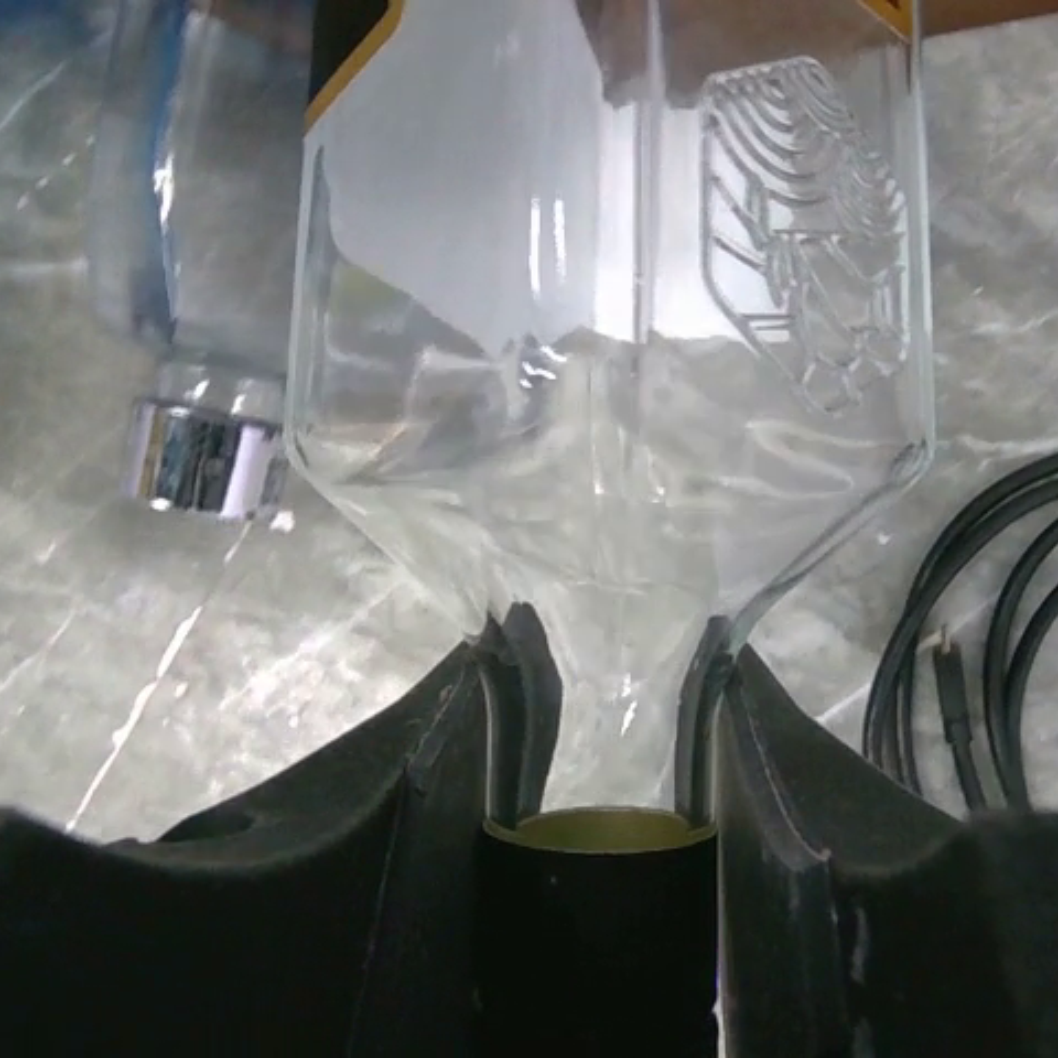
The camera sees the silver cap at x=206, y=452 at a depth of 8 inches.
